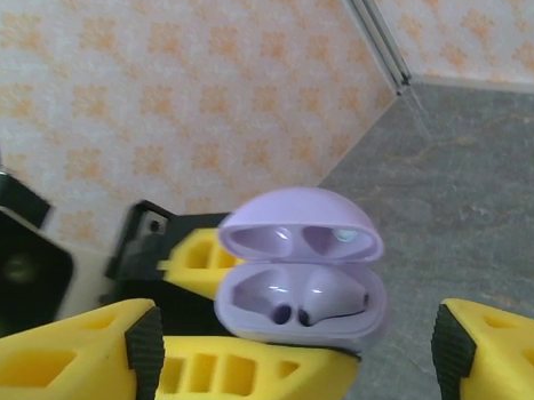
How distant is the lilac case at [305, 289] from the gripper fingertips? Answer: 0.029 metres.
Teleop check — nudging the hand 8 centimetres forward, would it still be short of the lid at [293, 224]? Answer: No.
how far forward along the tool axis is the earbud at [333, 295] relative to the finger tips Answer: 0.022 metres.
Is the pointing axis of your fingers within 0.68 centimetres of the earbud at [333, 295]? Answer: No.
